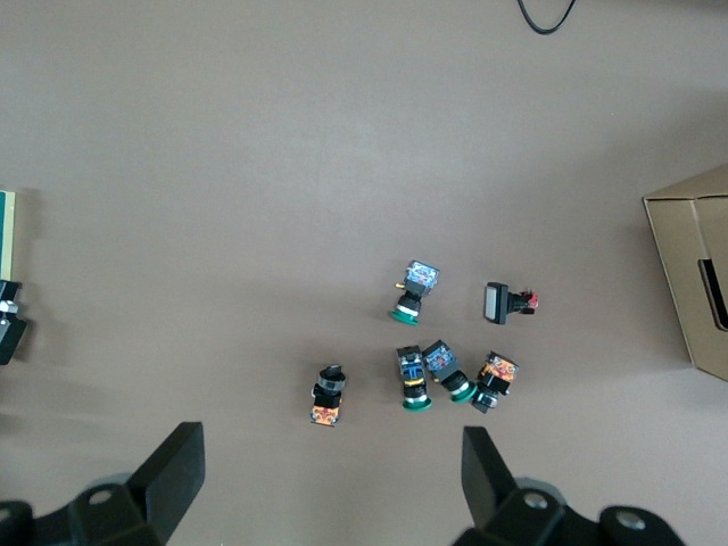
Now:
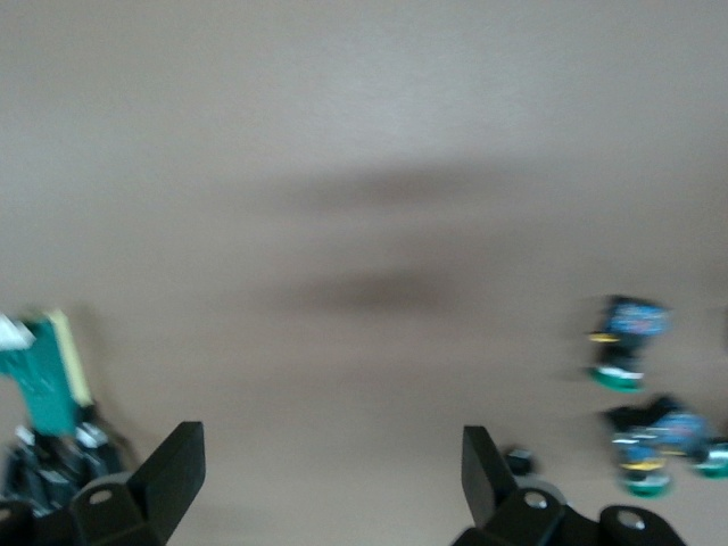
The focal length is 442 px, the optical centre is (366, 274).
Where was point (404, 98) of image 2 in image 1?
[299, 100]
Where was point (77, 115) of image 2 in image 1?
[76, 54]
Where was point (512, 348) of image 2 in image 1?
[342, 286]
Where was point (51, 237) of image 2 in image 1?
[25, 132]
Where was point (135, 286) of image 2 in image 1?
[79, 183]
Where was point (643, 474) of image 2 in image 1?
[412, 393]
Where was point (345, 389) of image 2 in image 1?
[217, 296]
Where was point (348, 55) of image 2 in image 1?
[270, 65]
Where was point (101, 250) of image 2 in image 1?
[61, 151]
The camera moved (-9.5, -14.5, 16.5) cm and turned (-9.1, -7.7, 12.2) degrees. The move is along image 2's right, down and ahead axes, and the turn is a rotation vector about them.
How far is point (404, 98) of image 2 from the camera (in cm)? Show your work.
In image 1: (299, 100)
Lens distortion: small
Corrected for the turn = (299, 100) rotated by (9.1, 7.7, -12.2) degrees = (311, 31)
Parallax in x = 311 - 404 = -93 px
Pixels from centre = 311 - 366 = -55 px
Depth = (focal length · move right - pixels from centre · move ahead) / parallax = (442 · (-9.5) - (-55) · 16.5) / (-93) = (-4199 - (-907.5)) / (-93) = -3291.5 / (-93) = 35.4 cm
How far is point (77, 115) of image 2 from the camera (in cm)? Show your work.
In image 1: (76, 54)
Lens distortion: small
Corrected for the turn = (76, 54) rotated by (9.1, 7.7, -12.2) degrees = (89, 45)
Parallax in y = 45 - 115 = -70 px
Pixels from centre = 45 - 274 = -229 px
Depth = (focal length · move down - pixels from centre · move ahead) / parallax = (442 · (-14.5) - (-229) · 16.5) / (-70) = (-6409 - (-3778.5)) / (-70) = -2630.5 / (-70) = 37.6 cm
